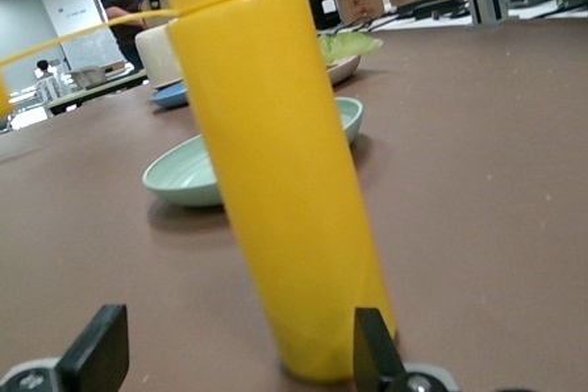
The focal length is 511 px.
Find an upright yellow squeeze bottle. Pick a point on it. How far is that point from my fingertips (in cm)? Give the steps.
Where the fingertips would meet: at (243, 326), depth ≈ 16.4 cm
Upright yellow squeeze bottle: at (274, 179), depth ≈ 16.0 cm
Ahead = object depth − fingertip depth = 16.0 − 16.4 = -0.4 cm
Right of the fingertips ≈ 1.0 cm
Down from the fingertips ≈ -4.8 cm
Straight-line distance = √(ahead² + right² + down²) = √((-0.4)² + 1.0² + (-4.8)²) = 4.9 cm
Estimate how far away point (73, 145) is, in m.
0.924
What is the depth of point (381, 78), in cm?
65.4
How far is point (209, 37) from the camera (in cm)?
14.7
